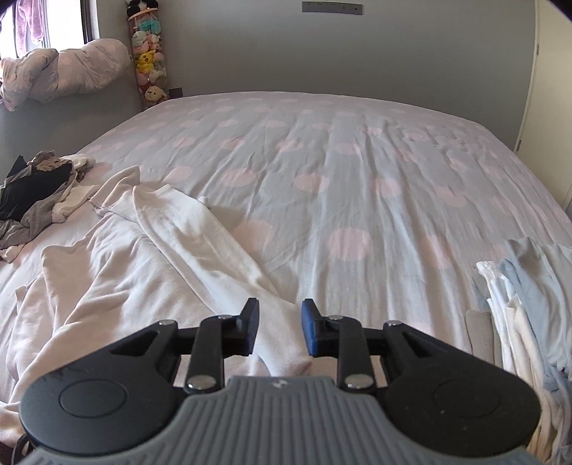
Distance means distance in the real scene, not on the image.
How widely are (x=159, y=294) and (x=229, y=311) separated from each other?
0.329 feet

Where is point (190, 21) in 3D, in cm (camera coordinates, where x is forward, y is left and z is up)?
(149.2, 71.4, 172.9)

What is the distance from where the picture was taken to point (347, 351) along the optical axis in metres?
0.072

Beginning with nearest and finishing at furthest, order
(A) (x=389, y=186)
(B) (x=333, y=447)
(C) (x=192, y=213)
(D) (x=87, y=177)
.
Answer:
(B) (x=333, y=447) < (C) (x=192, y=213) < (A) (x=389, y=186) < (D) (x=87, y=177)

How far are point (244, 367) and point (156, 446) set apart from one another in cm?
21.0

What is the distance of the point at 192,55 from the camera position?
170.8 centimetres

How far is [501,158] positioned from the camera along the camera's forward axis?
0.652 metres

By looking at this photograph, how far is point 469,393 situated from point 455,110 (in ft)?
7.333

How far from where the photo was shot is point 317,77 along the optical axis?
168.0cm

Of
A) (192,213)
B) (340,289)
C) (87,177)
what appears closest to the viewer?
(340,289)

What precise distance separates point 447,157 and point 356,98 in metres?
0.643

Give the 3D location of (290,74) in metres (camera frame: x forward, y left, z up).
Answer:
(1.706, -0.063, 1.224)

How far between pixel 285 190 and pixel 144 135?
0.626 m

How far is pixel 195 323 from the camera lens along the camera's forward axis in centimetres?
28.7

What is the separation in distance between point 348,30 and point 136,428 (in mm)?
2080

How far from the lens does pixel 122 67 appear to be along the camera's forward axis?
4.581 feet

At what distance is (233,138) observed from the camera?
2.237ft

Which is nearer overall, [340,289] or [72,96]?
[340,289]

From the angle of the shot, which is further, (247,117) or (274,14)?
(274,14)

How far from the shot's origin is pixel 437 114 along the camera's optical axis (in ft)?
3.163

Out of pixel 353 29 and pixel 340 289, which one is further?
pixel 353 29

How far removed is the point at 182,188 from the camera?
0.504 metres

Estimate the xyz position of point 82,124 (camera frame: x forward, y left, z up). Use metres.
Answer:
(1.364, 1.394, 0.815)
